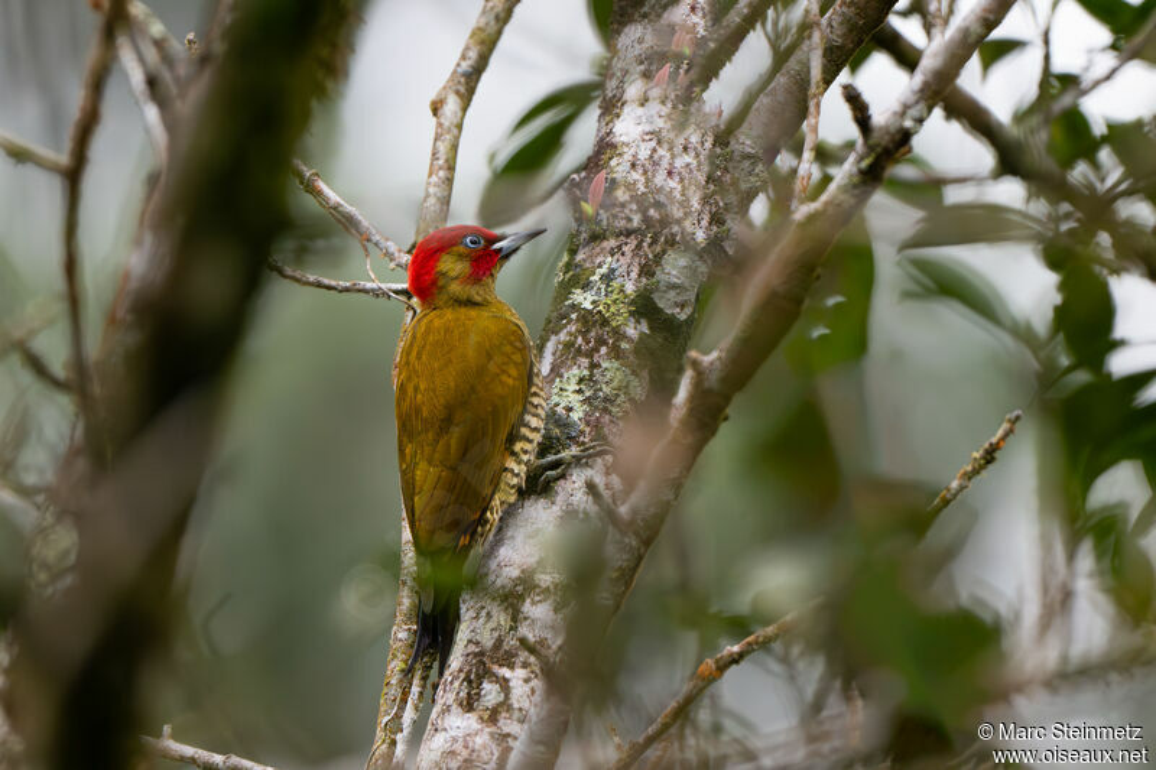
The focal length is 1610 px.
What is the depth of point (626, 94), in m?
0.630
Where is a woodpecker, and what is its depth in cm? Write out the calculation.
Position in the image: (463, 416)
Edges: (441, 672), (471, 226)
Apparent size = √((471 − 441)² + (672 − 226)²) = 447 px
Real size ≈ 20.0 cm
Distance from the camera = focal length × real size ÷ apparent size = 1610 × 20.0 ÷ 447 = 72.0 cm
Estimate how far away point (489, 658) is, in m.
0.527
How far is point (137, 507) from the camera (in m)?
0.343
